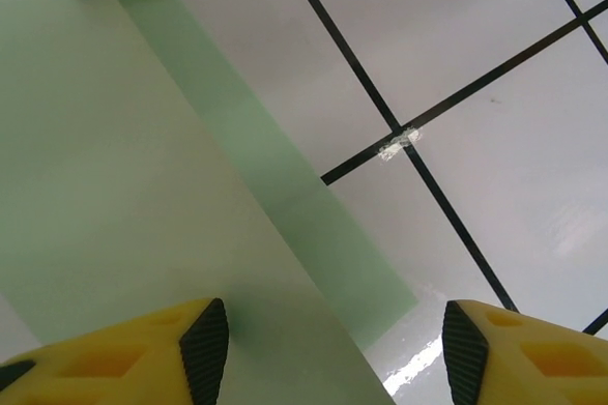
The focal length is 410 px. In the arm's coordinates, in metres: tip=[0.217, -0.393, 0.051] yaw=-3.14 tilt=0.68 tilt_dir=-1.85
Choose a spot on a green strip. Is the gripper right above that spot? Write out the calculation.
Green strip: at (359, 285)
Where the gripper would land: (314, 302)
Error right in the image ≈ 0.018 m
Error up in the image ≈ 0.003 m
Image right, in the arm's axes = (cos(yaw), sin(yaw)) = (cos(-3.14), sin(-3.14)) = (-1.000, -0.002)
Image up, in the arm's axes = (-sin(yaw), cos(yaw)) = (0.002, -1.000)
Move = error right × image right + error up × image up = 0.018 × (-1.000, -0.002) + 0.003 × (0.002, -1.000) = (-0.018, -0.003) m
Target = tip + move = (0.217, -0.393) + (-0.018, -0.003) = (0.199, -0.396) m
Distance to move = √((-0.018)² + (-0.003)²) = 0.018 m
Lined up (within 0.02 m)? 0.018 < 0.02, so yes
